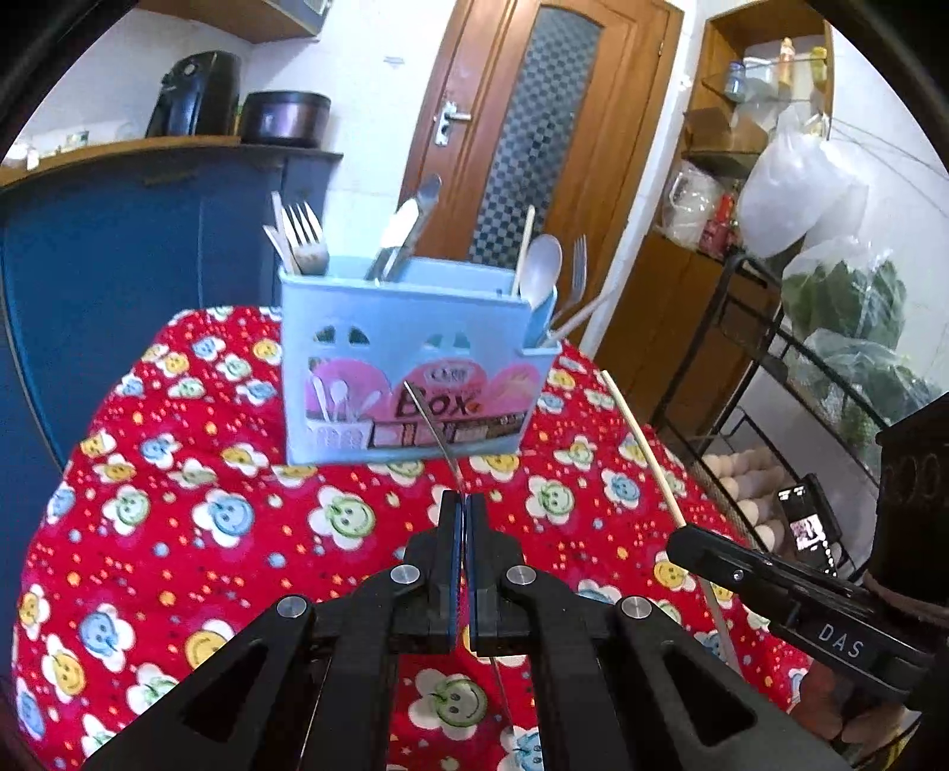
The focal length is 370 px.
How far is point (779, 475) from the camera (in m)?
0.434
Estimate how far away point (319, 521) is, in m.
0.197
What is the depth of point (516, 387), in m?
0.258
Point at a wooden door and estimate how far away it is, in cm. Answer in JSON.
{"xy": [534, 119], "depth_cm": 101.5}
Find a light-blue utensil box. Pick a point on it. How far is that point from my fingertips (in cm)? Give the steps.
Where the fingertips would meet: pixel (466, 502), depth: about 13.1 cm
Light-blue utensil box: pixel (410, 368), depth: about 21.1 cm
Forward = object depth - fingertip depth = 21.1 - 13.1 = 8.0 cm
Right of the fingertips: about -3.3 cm
Down from the fingertips: about -5.7 cm
Straight-line distance = sqrt(forward^2 + right^2 + down^2) = sqrt(8.0^2 + (-3.3)^2 + (-5.7)^2) = 10.4 cm
